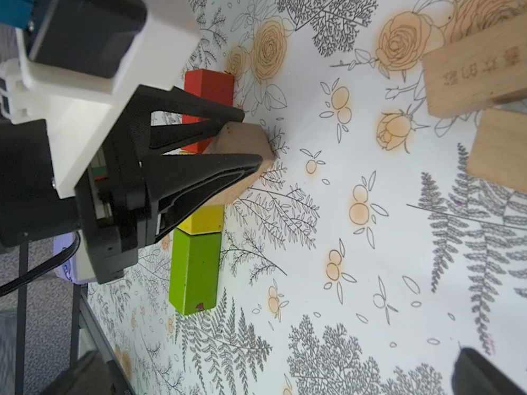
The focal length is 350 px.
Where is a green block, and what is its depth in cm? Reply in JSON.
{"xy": [194, 248], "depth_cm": 28.2}
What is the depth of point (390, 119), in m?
0.18
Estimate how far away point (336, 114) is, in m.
0.20
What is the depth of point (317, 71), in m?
0.21
